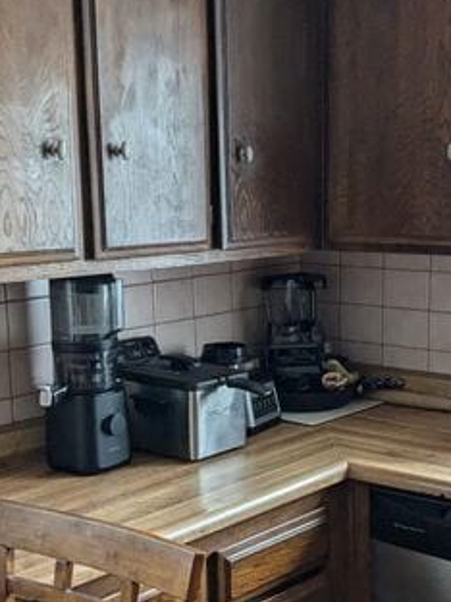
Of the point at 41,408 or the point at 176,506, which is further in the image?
the point at 41,408

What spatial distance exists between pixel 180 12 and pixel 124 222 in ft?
1.55

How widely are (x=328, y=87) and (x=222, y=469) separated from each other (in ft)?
3.24

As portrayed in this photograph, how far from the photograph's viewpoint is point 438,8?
2.42 meters

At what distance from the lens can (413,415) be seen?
275 cm

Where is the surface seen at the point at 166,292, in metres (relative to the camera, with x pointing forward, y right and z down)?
(2.74, -0.15, -0.02)

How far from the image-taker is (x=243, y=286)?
2959 mm

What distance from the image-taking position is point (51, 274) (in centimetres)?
210

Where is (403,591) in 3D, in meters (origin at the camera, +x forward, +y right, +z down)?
(2.28, 0.39, 0.64)

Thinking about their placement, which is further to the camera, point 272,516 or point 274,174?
point 274,174

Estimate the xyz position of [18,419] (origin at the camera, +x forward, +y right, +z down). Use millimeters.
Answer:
(2435, -467, 269)

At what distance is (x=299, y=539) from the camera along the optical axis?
88.6 inches

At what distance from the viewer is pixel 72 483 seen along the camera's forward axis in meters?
2.24

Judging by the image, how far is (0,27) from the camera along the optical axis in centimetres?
198

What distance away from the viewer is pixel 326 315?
10.1ft

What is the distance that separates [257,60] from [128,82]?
413mm

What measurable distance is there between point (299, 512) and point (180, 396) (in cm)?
37

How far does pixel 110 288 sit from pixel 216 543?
0.61m

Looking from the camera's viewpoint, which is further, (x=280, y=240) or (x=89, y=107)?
(x=280, y=240)

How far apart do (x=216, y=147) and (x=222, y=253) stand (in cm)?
24

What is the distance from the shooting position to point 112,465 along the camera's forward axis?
7.63 feet
